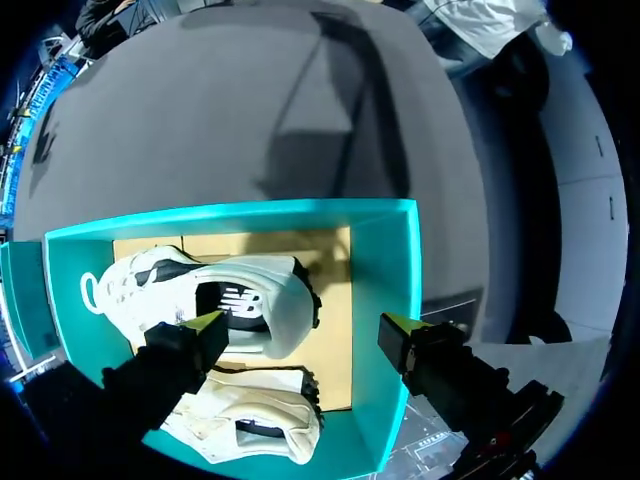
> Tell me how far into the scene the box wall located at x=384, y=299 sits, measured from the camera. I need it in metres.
0.163 metres
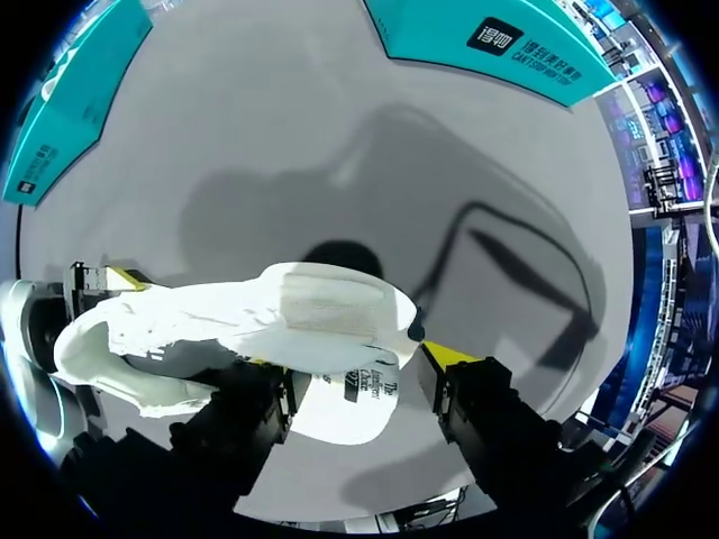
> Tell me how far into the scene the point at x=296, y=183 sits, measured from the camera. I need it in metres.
0.186 metres
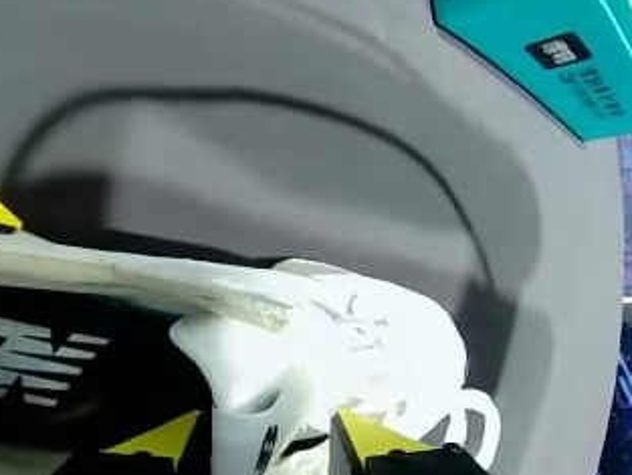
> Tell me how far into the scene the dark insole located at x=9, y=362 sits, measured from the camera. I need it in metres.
0.111 metres
